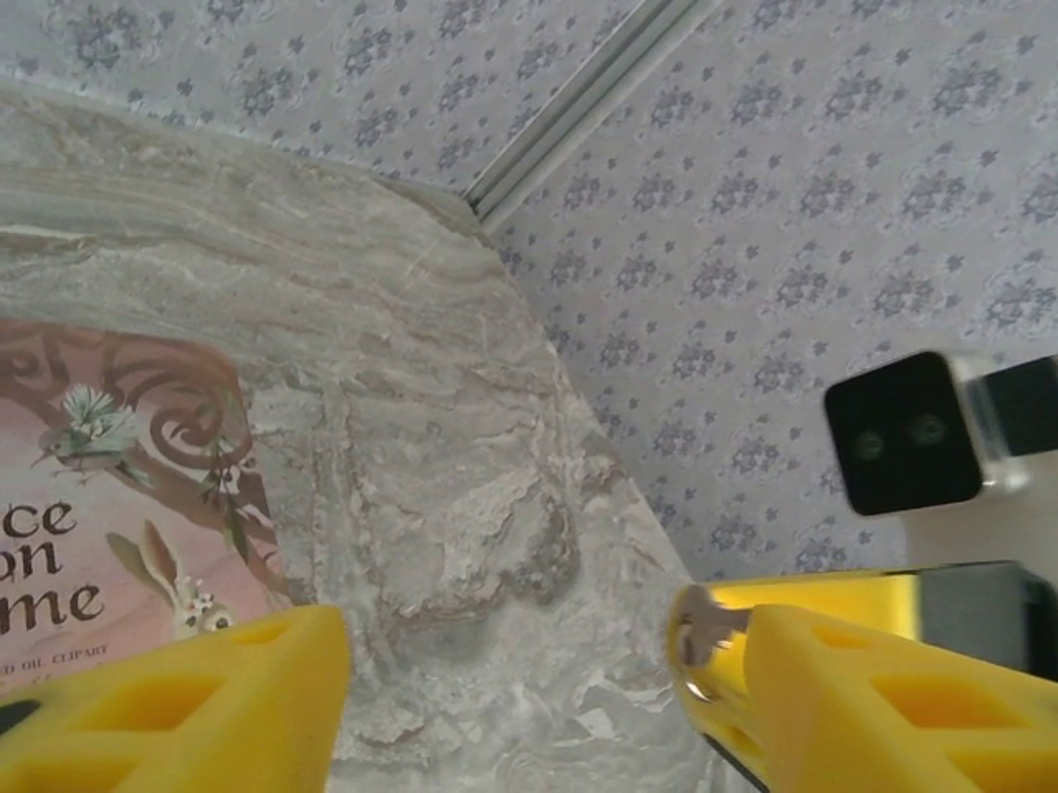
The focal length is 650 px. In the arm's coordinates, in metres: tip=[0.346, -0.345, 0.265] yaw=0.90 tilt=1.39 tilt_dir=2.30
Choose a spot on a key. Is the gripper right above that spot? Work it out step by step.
Key: pixel (706, 623)
Going straight down, the gripper lands: below the image
Error right in the image ≈ 0.034 m
Error up in the image ≈ 0.015 m
Image right, in the arm's axes = (cos(yaw), sin(yaw)) = (cos(0.90), sin(0.90)) = (0.622, 0.783)
Image up, in the arm's axes = (-sin(yaw), cos(yaw)) = (-0.783, 0.622)
Move = error right · image right + error up · image up = 0.034 · (0.622, 0.783) + 0.015 · (-0.783, 0.622) = (0.009, 0.036) m
Target = tip + move = (0.346, -0.345) + (0.009, 0.036) = (0.355, -0.309) m
Distance to move = √(0.009² + 0.036²) = 0.037 m
Lined up (within 0.02 m)? 0.037 ≥ 0.02, so no
